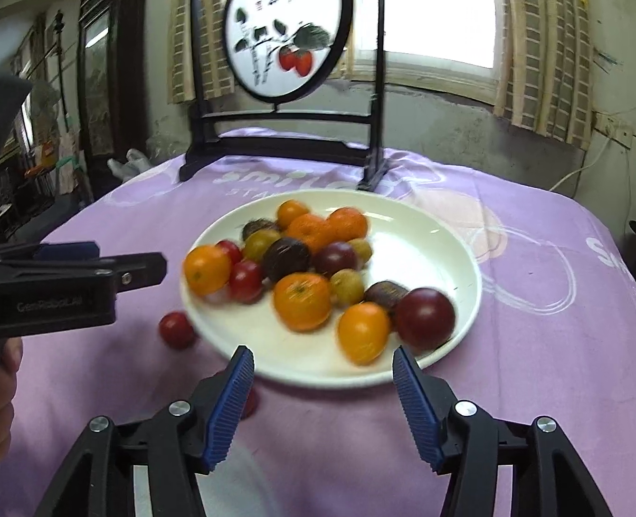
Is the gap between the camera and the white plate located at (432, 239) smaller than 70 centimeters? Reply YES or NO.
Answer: YES
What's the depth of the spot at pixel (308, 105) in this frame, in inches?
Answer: About 40.6 inches.
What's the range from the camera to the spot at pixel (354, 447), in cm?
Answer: That's 14.5 centimeters.
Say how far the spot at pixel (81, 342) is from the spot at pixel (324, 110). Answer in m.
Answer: ~1.070 meters
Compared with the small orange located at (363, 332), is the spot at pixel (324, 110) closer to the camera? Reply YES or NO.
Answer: NO
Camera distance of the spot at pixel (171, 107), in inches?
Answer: 48.8 inches or so.
